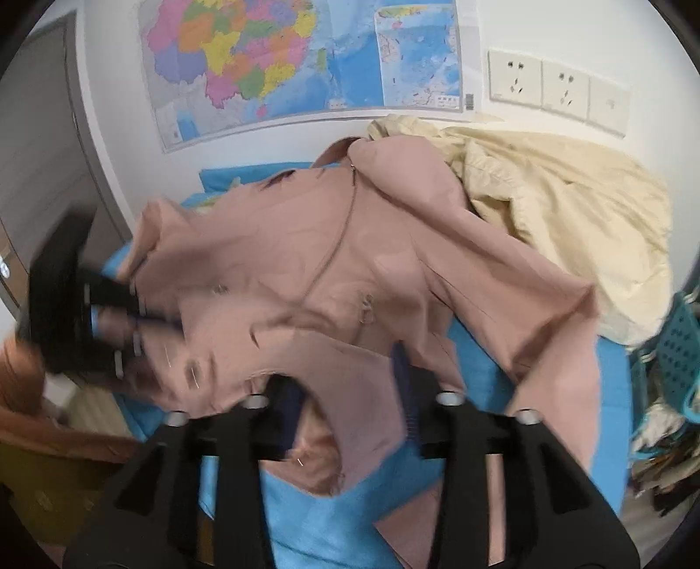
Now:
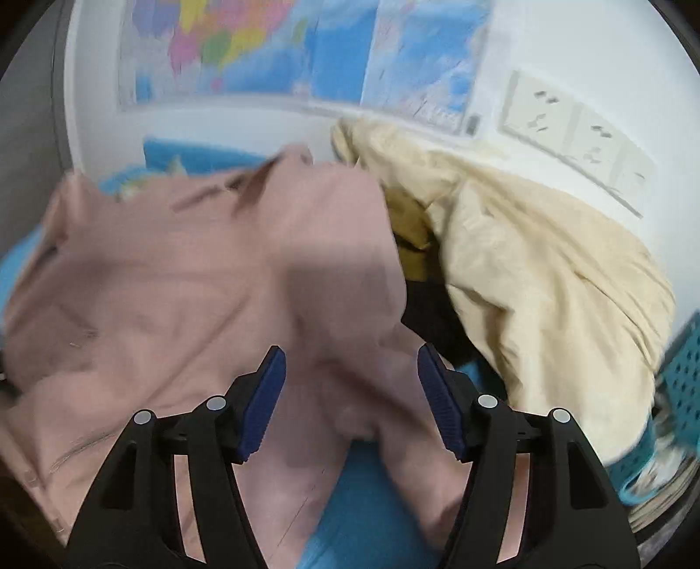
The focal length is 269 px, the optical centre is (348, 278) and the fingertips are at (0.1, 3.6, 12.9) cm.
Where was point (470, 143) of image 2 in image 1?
[471, 116]
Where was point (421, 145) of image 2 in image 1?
[436, 125]
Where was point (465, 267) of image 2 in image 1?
[479, 186]
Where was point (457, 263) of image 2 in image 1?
[473, 185]
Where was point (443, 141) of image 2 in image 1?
[451, 119]
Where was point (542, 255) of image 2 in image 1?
[531, 172]
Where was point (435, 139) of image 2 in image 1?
[445, 119]
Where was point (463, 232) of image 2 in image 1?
[473, 168]
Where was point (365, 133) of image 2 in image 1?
[395, 124]
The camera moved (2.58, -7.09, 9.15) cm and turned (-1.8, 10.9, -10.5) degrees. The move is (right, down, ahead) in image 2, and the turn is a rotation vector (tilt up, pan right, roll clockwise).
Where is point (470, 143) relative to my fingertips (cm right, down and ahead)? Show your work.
Same point in image 1: (471, 116)
Lens distortion: too large to triangulate
Estimated depth: about 25.9 cm
Right of the camera: about 13.9 cm
Down from the camera: about -15.5 cm
Offset = (right, down, depth) - fingertips = (13.9, -15.5, 25.9) - (0.1, 3.6, 12.9) = (13.8, -19.1, 13.0) cm
Between the fingers? no
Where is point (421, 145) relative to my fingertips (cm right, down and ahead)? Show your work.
Same point in image 1: (436, 125)
Lens distortion: too large to triangulate
Estimated depth: about 28.2 cm
Right of the camera: about 8.6 cm
Down from the camera: about -15.8 cm
Offset = (right, down, depth) - fingertips = (8.6, -15.8, 28.2) - (0.1, 3.6, 12.9) = (8.5, -19.4, 15.3) cm
Between the fingers? no
